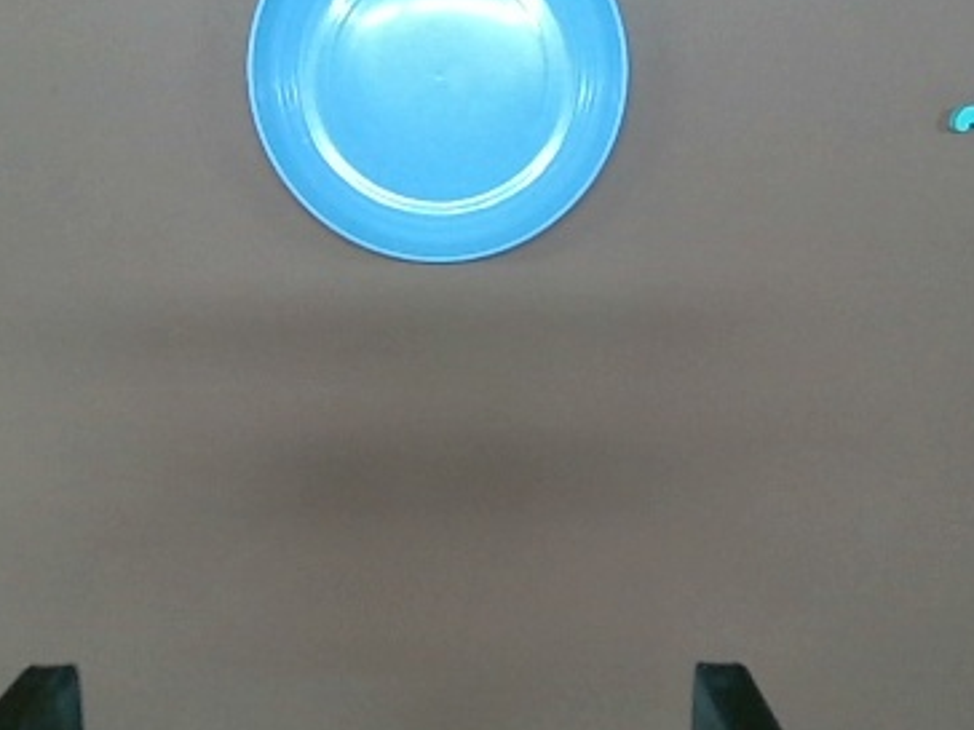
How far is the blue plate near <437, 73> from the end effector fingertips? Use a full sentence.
The distance from the fingertips to the blue plate near <437, 73> is 432 millimeters.
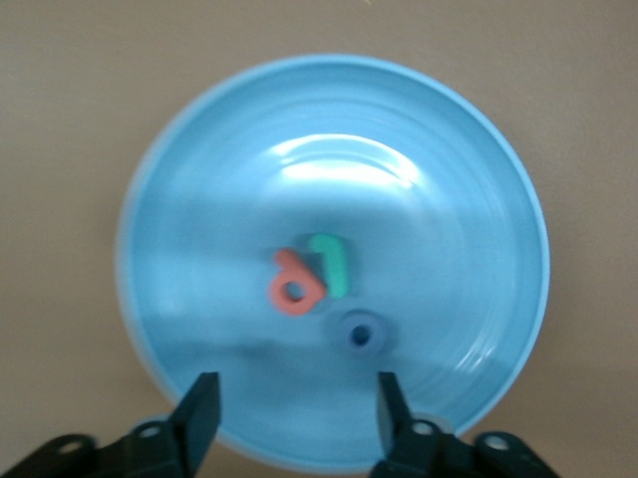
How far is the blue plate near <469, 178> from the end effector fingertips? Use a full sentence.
The distance from the fingertips to the blue plate near <469, 178> is 122 millimeters.
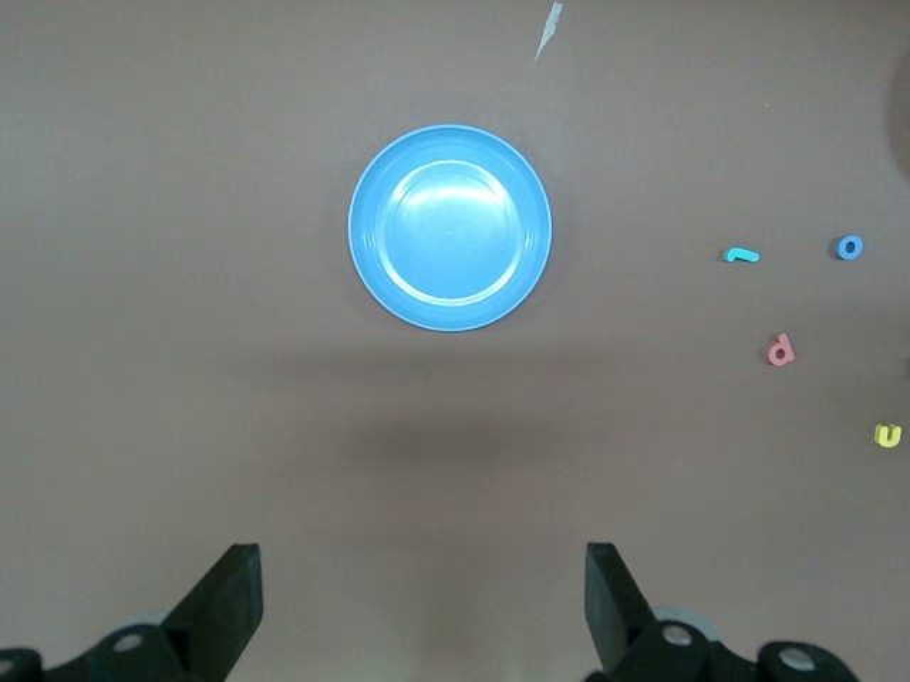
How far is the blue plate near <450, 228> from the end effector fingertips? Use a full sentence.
The distance from the fingertips to the blue plate near <450, 228> is 428 millimeters.
